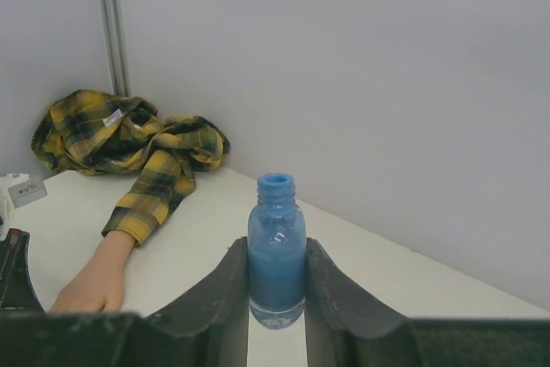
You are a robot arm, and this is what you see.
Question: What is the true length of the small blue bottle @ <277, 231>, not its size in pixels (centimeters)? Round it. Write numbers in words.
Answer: Five centimetres.

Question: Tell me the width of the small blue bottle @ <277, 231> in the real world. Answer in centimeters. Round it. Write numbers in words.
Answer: Two centimetres.

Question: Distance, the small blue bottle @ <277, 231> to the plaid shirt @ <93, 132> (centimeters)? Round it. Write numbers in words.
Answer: Seventy-nine centimetres.

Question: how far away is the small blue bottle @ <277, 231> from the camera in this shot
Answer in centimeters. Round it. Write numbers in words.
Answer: Twelve centimetres.

